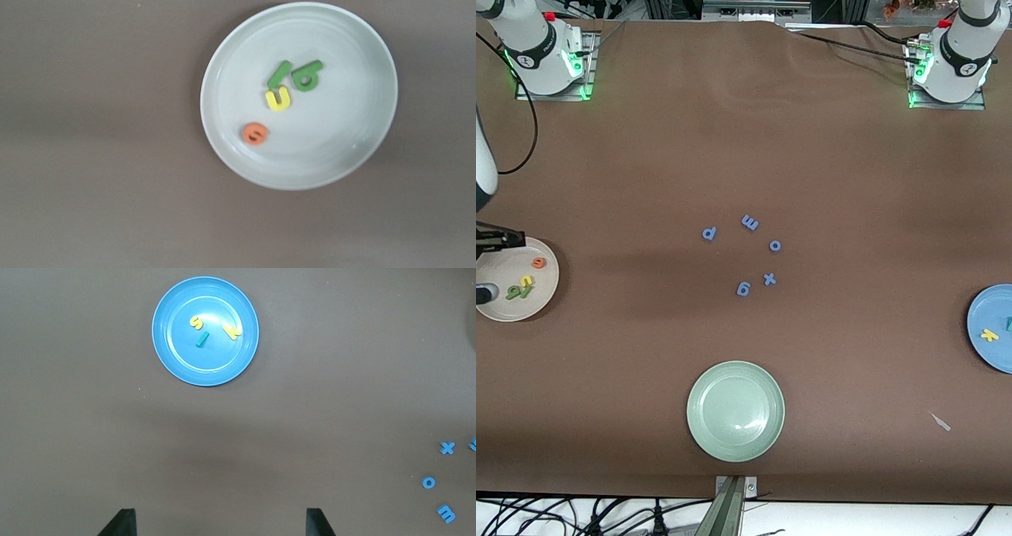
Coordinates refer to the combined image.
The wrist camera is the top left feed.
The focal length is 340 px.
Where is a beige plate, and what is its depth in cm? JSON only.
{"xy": [348, 127], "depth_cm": 37.4}
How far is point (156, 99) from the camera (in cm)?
35.8
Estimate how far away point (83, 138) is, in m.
0.38
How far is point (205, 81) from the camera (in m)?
0.32
